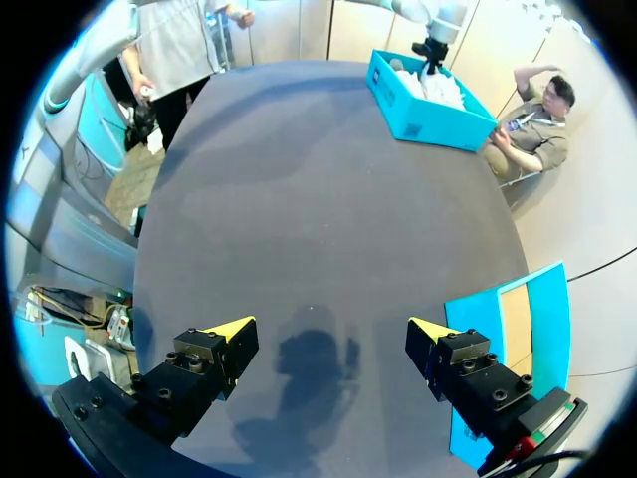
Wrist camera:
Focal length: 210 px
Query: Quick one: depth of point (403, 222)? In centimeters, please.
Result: It's about 39.6 cm away.
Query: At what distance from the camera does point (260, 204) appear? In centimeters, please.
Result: Somewhere near 38.4 cm.
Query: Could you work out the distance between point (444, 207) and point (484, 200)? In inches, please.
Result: It comes to 6.3 in.
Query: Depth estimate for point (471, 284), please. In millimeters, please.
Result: The depth is 364 mm.
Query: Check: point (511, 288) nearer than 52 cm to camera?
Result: Yes.
